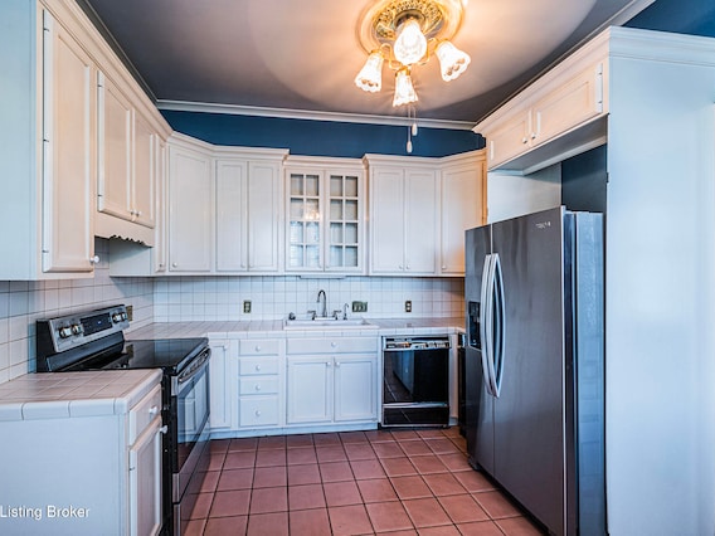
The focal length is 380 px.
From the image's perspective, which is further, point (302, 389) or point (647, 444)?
point (302, 389)

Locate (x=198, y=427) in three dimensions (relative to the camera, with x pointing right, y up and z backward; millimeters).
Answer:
(-978, -978, -2309)

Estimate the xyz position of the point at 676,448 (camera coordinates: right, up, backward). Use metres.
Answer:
(1.49, -0.85, -1.80)

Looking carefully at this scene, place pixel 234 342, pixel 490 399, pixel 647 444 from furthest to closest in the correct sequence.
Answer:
pixel 234 342, pixel 490 399, pixel 647 444

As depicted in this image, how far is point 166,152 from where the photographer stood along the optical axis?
9.40ft

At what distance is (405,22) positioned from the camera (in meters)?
2.02

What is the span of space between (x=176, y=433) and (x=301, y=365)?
1.23 meters

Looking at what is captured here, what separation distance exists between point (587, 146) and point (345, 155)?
210cm

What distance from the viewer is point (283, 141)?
353 centimetres

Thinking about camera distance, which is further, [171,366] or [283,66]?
[283,66]

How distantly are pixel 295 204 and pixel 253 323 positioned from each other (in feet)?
3.69

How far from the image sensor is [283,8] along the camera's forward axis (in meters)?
2.10

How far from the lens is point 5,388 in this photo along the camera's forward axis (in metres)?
1.50

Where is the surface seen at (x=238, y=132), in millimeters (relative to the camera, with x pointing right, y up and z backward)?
(-1093, 1239, -3459)

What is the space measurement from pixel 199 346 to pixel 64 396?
0.99 meters

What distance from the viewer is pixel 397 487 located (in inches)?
93.6

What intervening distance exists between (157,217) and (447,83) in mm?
2404

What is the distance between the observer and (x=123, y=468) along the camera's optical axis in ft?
4.62

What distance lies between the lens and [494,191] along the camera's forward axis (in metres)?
2.79

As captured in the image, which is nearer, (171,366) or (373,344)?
(171,366)

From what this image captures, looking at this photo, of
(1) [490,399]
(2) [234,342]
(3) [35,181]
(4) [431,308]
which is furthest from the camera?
(4) [431,308]

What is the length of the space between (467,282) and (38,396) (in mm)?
2355

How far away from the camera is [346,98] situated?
3222mm
